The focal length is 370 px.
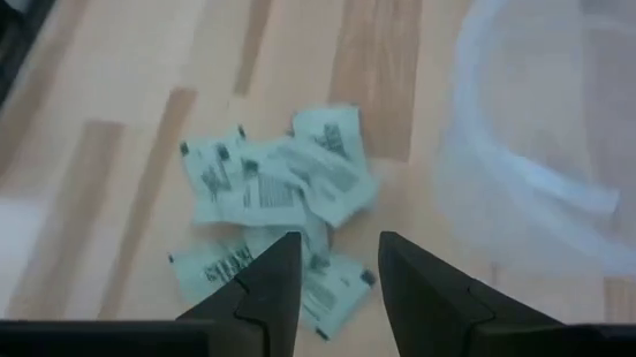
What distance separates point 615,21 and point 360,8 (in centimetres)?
14.7

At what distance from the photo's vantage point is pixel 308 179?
0.584 ft

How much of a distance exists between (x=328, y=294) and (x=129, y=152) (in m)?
0.132

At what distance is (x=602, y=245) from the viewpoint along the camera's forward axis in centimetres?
17.4

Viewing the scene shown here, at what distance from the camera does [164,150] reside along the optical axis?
0.201m

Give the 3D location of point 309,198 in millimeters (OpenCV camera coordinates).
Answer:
(-4, 9, 171)

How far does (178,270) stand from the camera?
6.74 inches

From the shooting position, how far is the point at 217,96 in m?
0.212

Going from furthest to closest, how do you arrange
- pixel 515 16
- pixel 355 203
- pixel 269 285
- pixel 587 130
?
pixel 515 16 > pixel 587 130 > pixel 355 203 > pixel 269 285

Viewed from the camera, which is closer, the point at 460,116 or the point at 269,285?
the point at 269,285

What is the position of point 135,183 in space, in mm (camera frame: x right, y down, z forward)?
(-97, 3, 194)

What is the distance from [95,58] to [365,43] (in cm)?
16.8

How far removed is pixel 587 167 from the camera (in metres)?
0.187

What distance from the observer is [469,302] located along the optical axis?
0.066m

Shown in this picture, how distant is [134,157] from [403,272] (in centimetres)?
16.9

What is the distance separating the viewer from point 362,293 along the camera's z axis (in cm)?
16.5

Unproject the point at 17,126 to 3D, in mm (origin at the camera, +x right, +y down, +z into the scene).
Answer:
(-176, -31, 211)

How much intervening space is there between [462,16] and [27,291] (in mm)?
278

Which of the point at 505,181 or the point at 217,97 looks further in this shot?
the point at 217,97

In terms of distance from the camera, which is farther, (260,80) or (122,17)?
(122,17)

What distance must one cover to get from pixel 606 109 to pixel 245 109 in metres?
0.192

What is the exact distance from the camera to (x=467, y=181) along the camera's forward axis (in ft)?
0.615

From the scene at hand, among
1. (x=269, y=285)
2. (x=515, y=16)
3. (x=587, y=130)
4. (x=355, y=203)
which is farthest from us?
(x=515, y=16)
